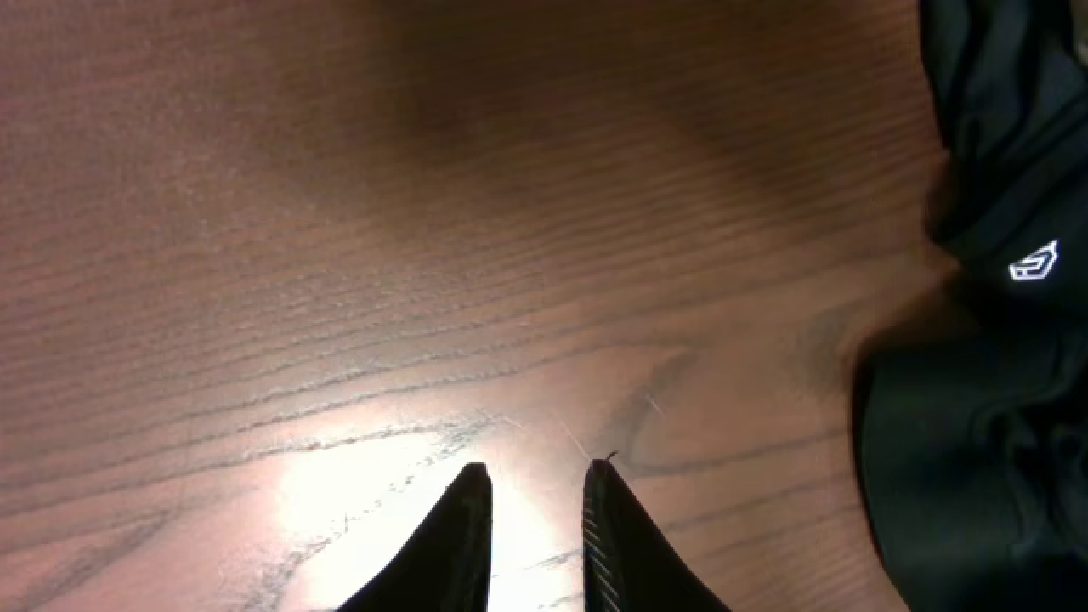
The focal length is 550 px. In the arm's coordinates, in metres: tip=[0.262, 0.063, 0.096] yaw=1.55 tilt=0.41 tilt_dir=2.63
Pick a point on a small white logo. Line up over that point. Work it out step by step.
Small white logo: pixel (1032, 266)
Going straight down, the gripper lands at: (479, 379)
Gap right in the picture ~ 0.215 m
Gap up in the picture ~ 0.043 m
Picture right, in the arm's axes = (cos(yaw), sin(yaw)) = (cos(1.55), sin(1.55)) = (0.021, 1.000)
Picture up, in the arm's axes = (-sin(yaw), cos(yaw)) = (-1.000, 0.021)
Move = gap right * picture right + gap up * picture up = 0.215 * (0.021, 1.000) + 0.043 * (-1.000, 0.021) = (-0.038, 0.216) m
New position = tip + move = (0.262, 0.063) + (-0.038, 0.216) = (0.224, 0.279) m
Distance to move = sqrt((-0.038)**2 + 0.216**2) = 0.219 m
Lined up before moving (within 0.02 m)? 0.219 >= 0.02, so no
